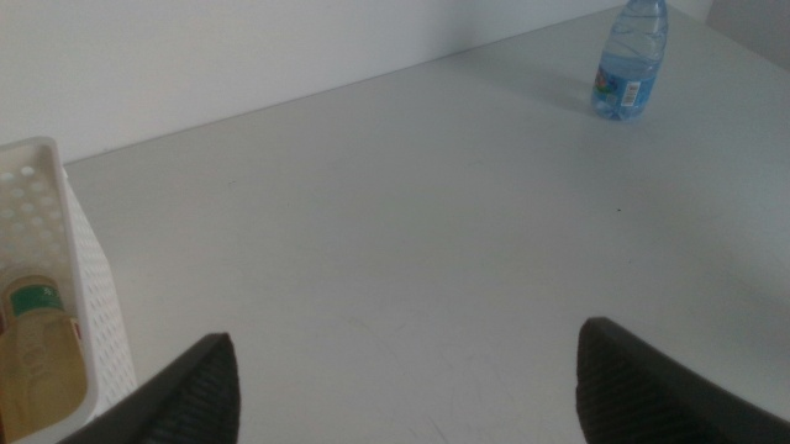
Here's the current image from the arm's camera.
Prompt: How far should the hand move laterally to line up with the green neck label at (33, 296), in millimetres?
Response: 278 millimetres to the left.

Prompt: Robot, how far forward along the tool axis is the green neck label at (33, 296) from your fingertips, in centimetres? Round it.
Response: 28 centimetres.

